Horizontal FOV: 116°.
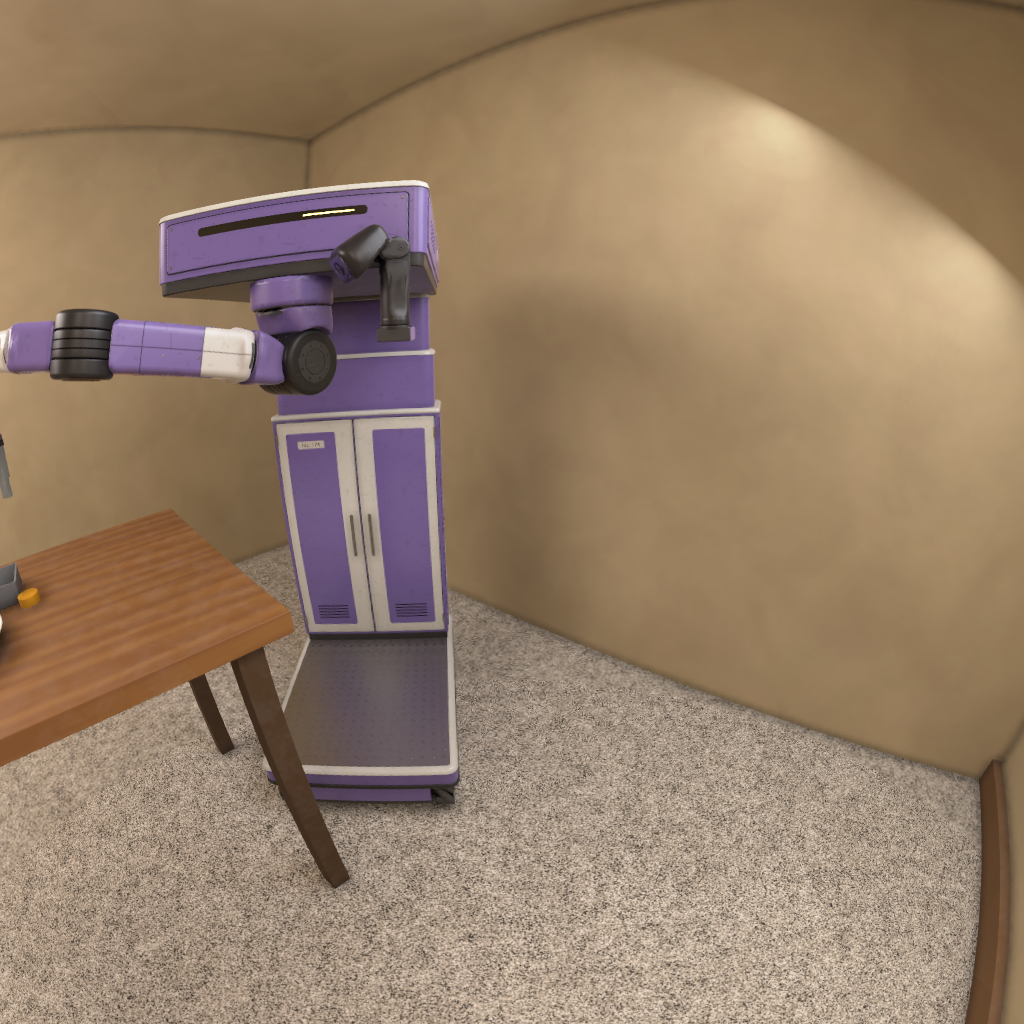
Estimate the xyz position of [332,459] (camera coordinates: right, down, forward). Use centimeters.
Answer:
(-52.0, -15.2, 139.6)

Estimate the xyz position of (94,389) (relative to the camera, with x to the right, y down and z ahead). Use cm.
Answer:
(-190.6, -55.9, 170.9)

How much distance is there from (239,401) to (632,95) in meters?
2.274

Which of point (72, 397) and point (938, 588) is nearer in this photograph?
point (938, 588)

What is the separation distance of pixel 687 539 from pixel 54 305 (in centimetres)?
275.2

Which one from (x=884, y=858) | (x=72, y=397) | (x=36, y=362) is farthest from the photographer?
(x=72, y=397)

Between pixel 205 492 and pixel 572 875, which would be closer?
pixel 572 875

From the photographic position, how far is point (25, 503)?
1.526 m

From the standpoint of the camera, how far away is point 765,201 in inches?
42.53

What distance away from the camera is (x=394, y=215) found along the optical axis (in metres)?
0.690

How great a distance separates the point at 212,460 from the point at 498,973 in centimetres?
250.4

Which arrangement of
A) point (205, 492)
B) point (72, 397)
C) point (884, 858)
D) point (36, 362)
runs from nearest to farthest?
1. point (36, 362)
2. point (884, 858)
3. point (72, 397)
4. point (205, 492)

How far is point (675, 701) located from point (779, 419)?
0.995 metres

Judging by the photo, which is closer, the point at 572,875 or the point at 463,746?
the point at 572,875

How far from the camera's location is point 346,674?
1.454 m

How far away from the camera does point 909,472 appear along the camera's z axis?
1.052m

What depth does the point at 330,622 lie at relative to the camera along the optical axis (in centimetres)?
158.3

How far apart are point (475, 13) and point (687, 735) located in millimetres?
2521

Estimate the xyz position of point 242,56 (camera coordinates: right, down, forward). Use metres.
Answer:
(-1.009, -1.705, 1.145)

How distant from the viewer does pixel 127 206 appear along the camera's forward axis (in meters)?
1.551

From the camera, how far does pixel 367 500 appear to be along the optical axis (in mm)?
1454

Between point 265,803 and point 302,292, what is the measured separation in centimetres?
130.1

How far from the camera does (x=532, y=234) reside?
61.55 inches
